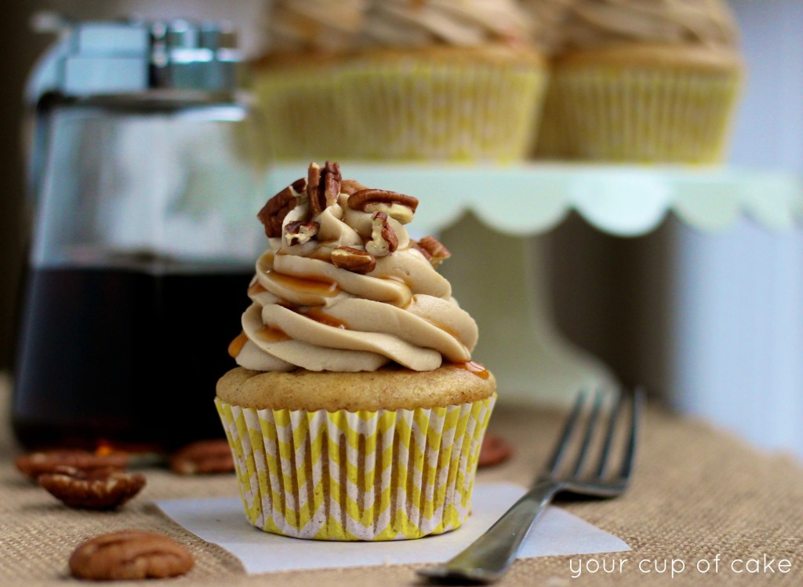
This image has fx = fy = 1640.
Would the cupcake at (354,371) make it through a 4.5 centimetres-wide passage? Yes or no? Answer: no
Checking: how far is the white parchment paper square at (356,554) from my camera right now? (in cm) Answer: It's roughly 37.8 centimetres from the lens.
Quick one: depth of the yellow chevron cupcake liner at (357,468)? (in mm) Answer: Its depth is about 389 millimetres.
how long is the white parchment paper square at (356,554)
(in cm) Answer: That's around 10.7 centimetres.
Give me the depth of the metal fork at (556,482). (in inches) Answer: The depth is 16.9 inches.
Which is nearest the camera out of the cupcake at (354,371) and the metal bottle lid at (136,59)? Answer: I'd say the cupcake.
